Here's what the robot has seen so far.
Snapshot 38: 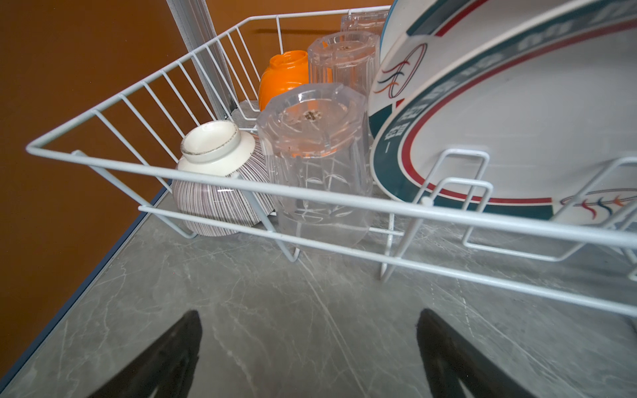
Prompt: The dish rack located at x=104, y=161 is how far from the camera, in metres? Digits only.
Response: 0.12

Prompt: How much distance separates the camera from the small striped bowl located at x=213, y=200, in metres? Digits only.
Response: 0.18

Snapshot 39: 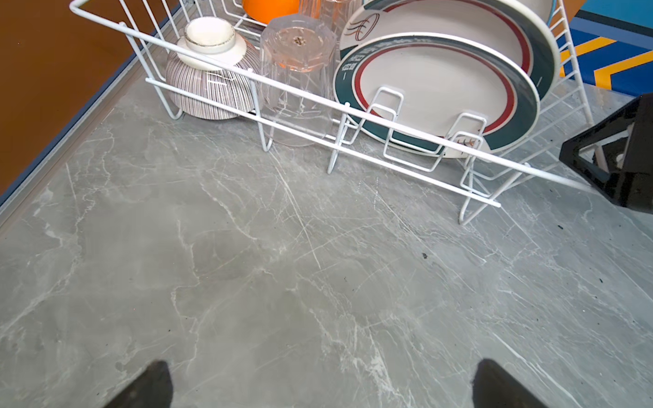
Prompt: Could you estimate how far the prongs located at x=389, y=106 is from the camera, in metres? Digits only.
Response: 0.31

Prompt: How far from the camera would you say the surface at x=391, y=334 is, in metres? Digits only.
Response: 0.27

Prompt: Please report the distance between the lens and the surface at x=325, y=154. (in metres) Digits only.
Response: 0.36

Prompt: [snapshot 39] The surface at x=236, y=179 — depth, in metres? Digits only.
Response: 0.33

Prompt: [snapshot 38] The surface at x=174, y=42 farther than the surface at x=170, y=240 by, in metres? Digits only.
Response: 0.12

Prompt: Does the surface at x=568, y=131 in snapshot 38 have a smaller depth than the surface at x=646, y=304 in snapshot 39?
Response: yes

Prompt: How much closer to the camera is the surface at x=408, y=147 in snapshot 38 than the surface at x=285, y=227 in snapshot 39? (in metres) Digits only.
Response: 0.17

